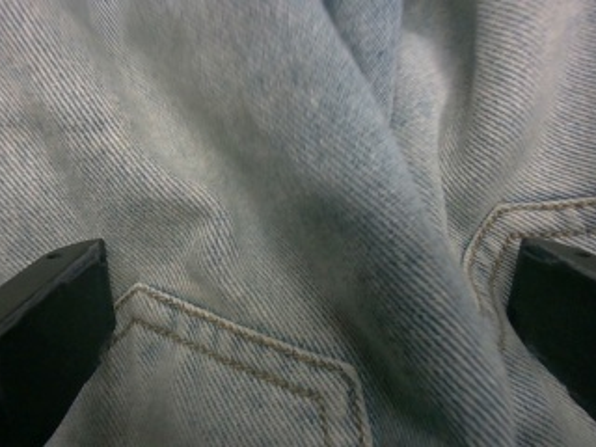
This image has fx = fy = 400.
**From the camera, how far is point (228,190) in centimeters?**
That's 8.8 cm.

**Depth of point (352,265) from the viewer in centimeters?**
Looks like 7.5 cm.

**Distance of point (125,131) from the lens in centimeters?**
Roughly 9.0 cm from the viewpoint.

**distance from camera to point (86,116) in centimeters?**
8.9 cm from the camera.

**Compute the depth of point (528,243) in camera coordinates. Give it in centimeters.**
Around 8.9 cm.

